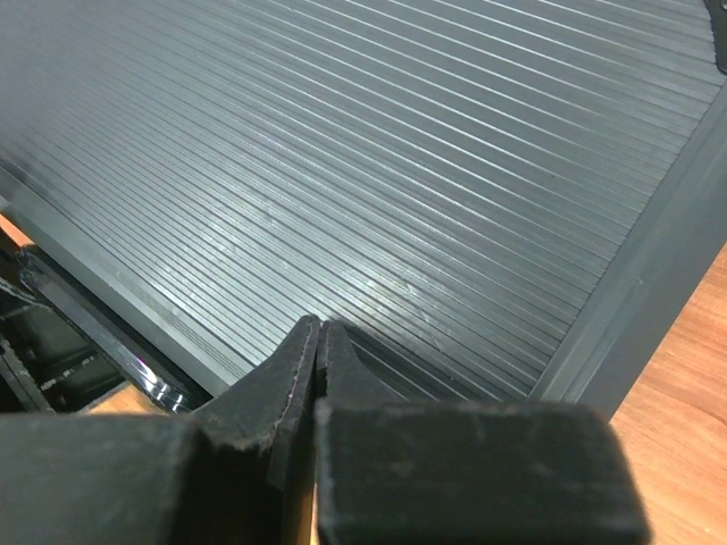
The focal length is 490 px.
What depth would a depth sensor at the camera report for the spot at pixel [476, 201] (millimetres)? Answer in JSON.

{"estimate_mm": 142}

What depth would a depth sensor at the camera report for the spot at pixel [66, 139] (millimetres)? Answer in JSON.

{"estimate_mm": 199}

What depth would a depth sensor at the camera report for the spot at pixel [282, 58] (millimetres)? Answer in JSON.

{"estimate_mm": 169}

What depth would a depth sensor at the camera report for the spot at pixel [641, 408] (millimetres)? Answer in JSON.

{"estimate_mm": 210}

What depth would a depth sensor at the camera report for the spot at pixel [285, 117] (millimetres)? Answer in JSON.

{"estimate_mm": 166}

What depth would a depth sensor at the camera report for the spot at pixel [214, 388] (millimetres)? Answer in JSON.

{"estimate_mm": 167}

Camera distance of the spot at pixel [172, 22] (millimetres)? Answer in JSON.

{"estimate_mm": 188}

